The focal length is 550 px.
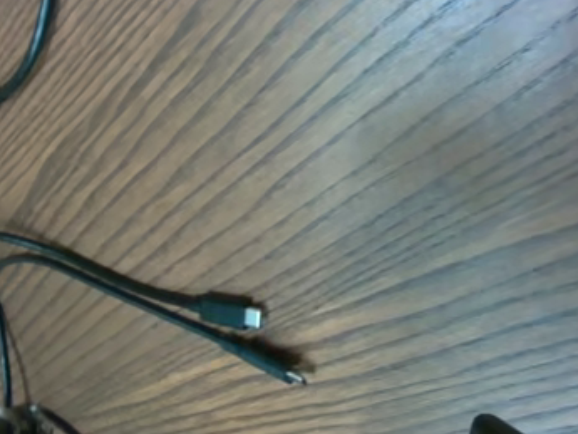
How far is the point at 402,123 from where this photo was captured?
0.584 feet

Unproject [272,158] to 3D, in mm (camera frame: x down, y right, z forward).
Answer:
(-21, -6, 203)

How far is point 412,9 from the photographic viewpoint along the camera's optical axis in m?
0.166

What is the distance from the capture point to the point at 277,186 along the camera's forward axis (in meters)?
0.205

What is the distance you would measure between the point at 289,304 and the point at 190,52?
10.4 cm

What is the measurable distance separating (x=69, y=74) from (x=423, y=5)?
0.497 ft

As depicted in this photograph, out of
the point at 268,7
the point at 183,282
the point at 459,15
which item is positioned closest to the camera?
the point at 459,15

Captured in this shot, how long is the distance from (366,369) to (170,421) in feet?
0.397

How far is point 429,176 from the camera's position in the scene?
179 mm

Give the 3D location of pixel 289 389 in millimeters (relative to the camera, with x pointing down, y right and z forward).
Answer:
(75, 0, 233)

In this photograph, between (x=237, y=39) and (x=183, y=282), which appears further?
(x=183, y=282)

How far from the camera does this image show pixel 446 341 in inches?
7.63

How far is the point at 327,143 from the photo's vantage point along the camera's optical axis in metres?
0.191

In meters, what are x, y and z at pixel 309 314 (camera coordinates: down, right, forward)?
(0.039, 0.008, 0.216)

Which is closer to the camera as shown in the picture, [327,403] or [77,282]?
[327,403]

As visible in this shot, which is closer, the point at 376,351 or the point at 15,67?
the point at 376,351

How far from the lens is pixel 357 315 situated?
0.207 m

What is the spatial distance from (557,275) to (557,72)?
0.061 metres

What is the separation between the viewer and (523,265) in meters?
0.174

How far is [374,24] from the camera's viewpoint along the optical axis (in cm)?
17.3

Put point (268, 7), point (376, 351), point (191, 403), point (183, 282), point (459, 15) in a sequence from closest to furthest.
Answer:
point (459, 15) → point (268, 7) → point (376, 351) → point (183, 282) → point (191, 403)

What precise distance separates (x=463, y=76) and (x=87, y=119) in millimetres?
158

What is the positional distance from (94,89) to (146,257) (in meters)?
0.077
